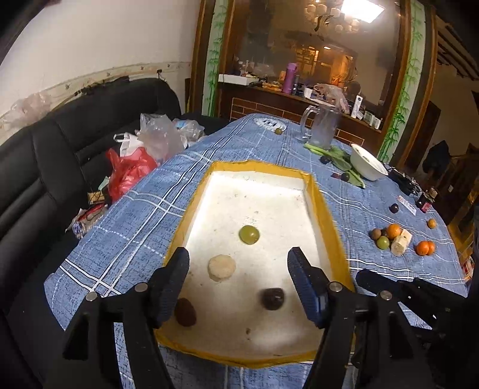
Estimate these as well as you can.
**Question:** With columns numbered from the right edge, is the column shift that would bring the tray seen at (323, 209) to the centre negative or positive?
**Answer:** Positive

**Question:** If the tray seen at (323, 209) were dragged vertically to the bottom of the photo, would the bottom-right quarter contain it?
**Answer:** Yes

